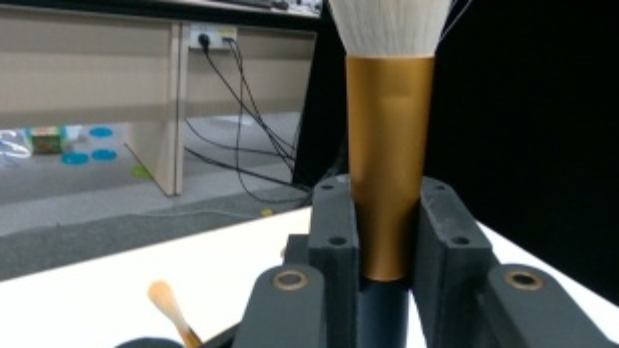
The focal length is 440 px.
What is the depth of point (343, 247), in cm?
7.8
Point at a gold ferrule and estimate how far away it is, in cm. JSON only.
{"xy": [389, 83], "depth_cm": 8.4}
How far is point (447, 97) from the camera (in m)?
1.200
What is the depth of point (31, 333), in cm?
33.4
